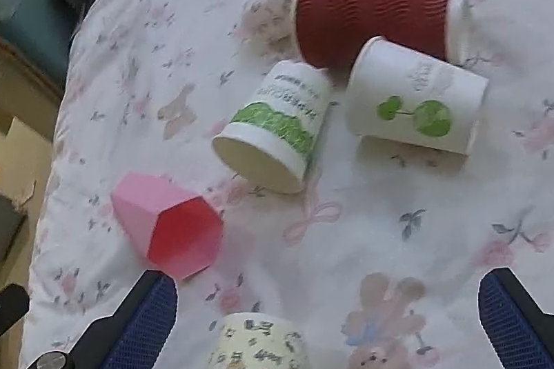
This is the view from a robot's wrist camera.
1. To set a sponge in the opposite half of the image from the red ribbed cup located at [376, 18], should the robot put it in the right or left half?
left
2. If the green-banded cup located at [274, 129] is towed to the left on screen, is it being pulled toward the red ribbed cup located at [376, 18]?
no
